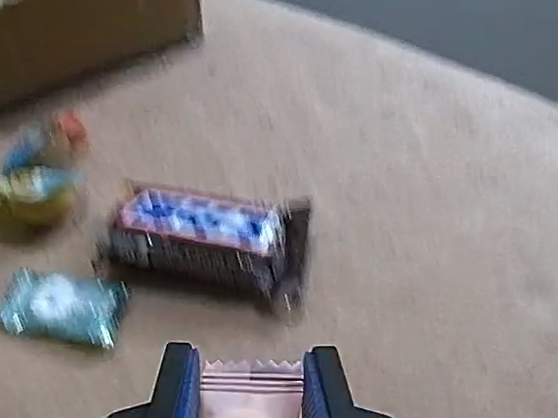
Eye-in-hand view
<question>Nudging the small teal packet at (45, 305) so it sits further from the image's vertical centre line means moving it which way, right or left?</question>
<answer>left</answer>
<question>If each half of the frame held a separate inventory, which half's inventory, right or left, would be missing the small teal packet at (45, 305)?</question>
<answer>right</answer>
<question>If the image were mistakenly rotated a full 360 degrees, which side of centre would the box at (132, 6) land on, right or left?</question>
<answer>left</answer>
